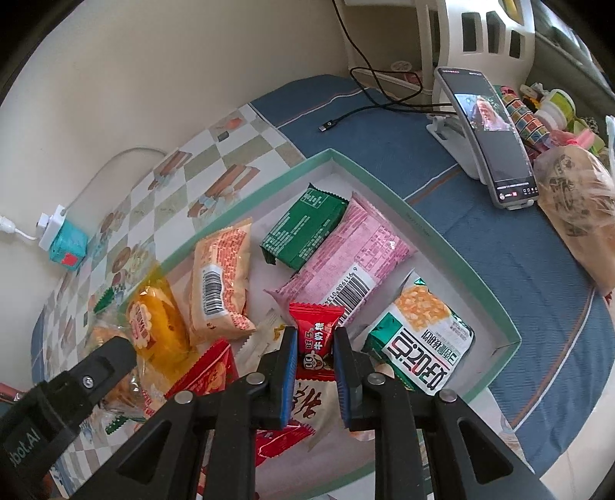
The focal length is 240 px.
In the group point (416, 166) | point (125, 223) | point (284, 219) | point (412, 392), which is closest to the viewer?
point (412, 392)

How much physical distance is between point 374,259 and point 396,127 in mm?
215

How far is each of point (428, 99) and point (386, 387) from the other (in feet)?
1.298

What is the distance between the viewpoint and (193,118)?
0.351 metres

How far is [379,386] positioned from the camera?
0.073 m

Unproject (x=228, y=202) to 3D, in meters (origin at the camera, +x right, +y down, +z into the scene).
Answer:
(-0.096, -0.080, 0.255)

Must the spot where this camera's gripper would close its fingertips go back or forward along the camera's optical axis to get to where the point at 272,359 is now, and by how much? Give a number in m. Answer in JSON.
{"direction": "back", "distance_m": 0.033}

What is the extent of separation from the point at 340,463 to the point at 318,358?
0.303 ft

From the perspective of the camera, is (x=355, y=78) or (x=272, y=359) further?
(x=355, y=78)

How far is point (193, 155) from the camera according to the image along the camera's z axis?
334 millimetres

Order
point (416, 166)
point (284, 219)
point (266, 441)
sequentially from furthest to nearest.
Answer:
point (416, 166) > point (284, 219) > point (266, 441)

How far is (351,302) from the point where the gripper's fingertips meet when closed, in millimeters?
31

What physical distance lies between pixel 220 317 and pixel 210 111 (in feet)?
1.407

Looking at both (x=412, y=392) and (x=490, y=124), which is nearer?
(x=412, y=392)

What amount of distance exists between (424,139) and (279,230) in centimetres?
21.0

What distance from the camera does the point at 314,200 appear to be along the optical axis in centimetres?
18.8

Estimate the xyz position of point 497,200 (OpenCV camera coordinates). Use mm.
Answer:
(171, -65, 161)

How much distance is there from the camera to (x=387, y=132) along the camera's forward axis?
0.809ft

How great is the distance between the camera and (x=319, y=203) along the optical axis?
18.5 cm

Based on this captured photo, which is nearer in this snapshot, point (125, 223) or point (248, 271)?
point (248, 271)

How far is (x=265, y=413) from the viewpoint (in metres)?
0.064

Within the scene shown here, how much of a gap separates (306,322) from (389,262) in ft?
0.233

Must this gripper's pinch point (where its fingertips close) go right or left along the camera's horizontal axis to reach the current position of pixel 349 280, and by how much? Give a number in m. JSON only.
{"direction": "right", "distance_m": 0.022}

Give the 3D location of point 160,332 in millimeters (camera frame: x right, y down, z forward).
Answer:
(-121, 49, 158)

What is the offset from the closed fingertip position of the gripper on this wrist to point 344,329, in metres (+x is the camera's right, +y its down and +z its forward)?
(0.015, -0.007, -0.011)

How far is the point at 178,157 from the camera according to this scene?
34.5cm

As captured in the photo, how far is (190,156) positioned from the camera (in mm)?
335
